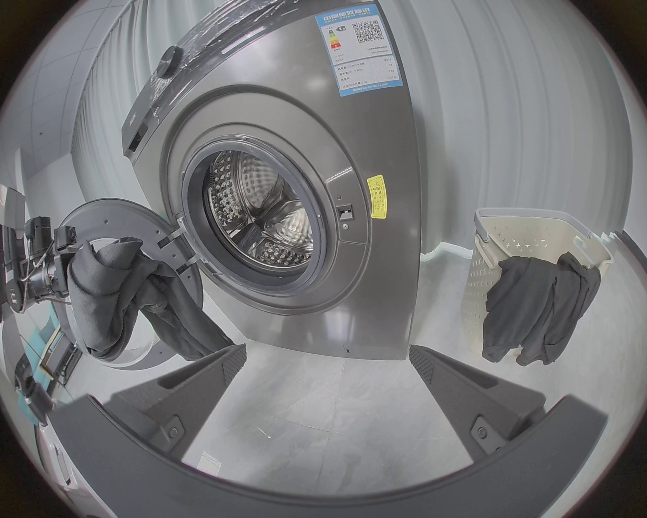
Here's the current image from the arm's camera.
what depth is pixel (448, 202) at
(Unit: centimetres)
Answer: The camera is 67.7 centimetres from pixel (448, 202).
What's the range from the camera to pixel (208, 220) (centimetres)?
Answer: Somewhere near 38.4 centimetres.
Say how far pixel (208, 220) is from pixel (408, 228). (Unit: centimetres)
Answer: Around 43.8 centimetres.
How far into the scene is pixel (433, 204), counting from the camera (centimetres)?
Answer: Maybe 65.3 centimetres.
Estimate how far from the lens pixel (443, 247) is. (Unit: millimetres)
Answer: Depth: 785 millimetres.
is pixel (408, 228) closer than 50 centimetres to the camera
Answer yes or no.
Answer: Yes.
